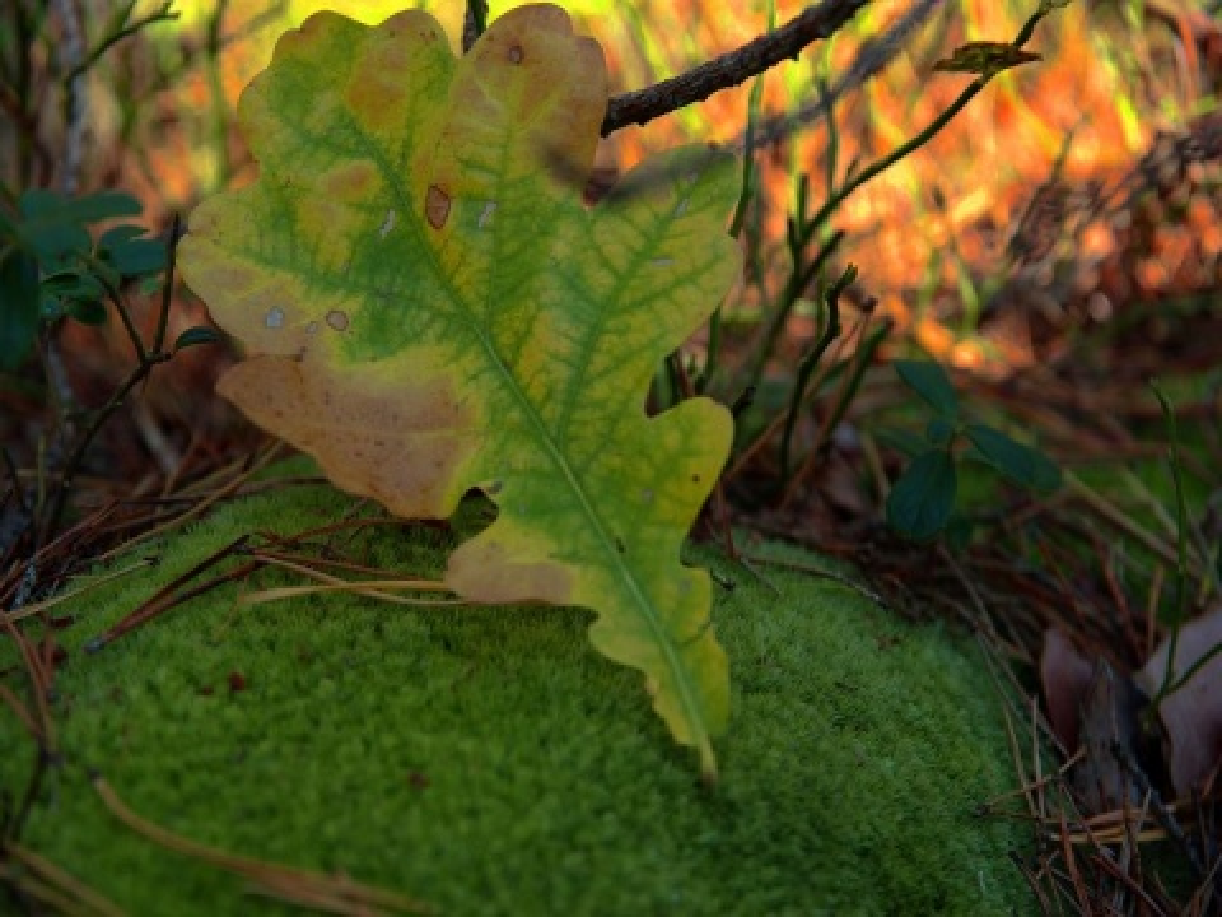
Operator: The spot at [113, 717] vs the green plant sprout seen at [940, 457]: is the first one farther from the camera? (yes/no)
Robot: no
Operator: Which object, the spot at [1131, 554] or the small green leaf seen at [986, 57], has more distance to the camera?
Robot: the spot at [1131, 554]
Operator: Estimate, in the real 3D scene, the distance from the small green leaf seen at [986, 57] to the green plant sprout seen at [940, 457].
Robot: roughly 2.7 inches
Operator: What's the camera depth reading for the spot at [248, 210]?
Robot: roughly 9.8 inches
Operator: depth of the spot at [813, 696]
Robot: roughly 10.0 inches
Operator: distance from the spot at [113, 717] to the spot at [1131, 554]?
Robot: roughly 7.9 inches
